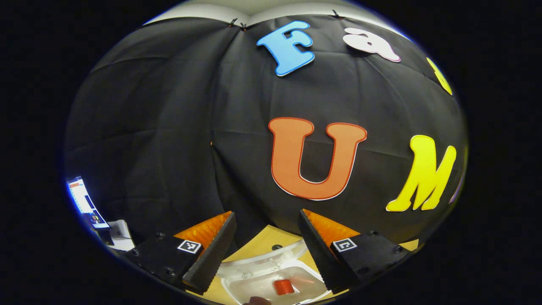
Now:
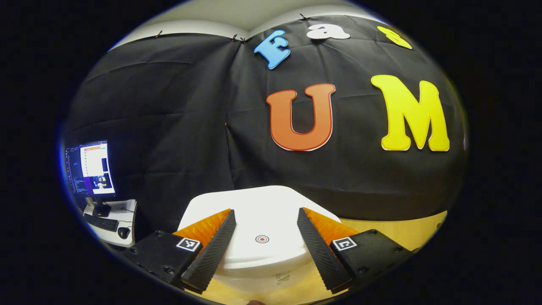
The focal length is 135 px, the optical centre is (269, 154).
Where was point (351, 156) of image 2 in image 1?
[355, 212]
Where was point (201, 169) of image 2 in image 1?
[186, 197]
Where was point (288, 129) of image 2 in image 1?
[294, 173]
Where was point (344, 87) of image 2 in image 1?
[377, 135]
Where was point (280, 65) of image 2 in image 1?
[294, 74]
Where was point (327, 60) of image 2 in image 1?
[367, 87]
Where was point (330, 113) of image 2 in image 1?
[351, 167]
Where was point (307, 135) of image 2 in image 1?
[316, 185]
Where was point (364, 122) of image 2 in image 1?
[381, 185]
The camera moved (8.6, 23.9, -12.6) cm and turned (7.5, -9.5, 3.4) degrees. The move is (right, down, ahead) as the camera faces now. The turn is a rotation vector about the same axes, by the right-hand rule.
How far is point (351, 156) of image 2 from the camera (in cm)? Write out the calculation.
Same point in image 1: (355, 212)
Lens distortion: too large to triangulate
Estimated depth ≈ 39.7 cm
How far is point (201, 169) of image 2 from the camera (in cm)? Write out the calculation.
Same point in image 1: (186, 197)
Lens distortion: too large to triangulate
Estimated depth ≈ 70.2 cm
